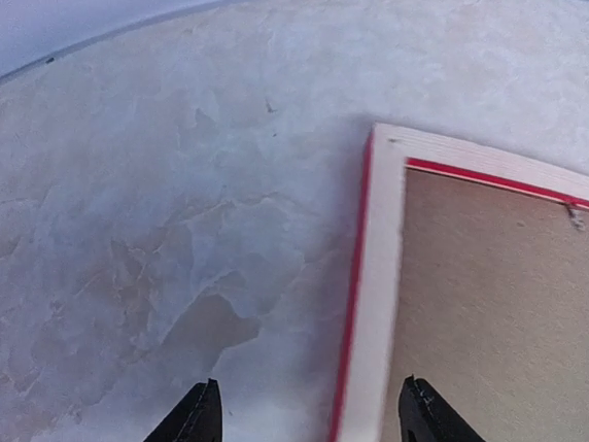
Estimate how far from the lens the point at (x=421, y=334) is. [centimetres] Around 15.1 centimetres.
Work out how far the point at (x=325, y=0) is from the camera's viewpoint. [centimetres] It's about 21.5 centimetres away.
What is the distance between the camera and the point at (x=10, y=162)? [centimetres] Roughly 16.9 centimetres from the viewpoint.
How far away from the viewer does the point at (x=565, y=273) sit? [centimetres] 16.2 centimetres from the camera.
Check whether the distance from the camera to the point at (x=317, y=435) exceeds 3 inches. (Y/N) Y.
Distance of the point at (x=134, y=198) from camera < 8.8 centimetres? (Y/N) N.
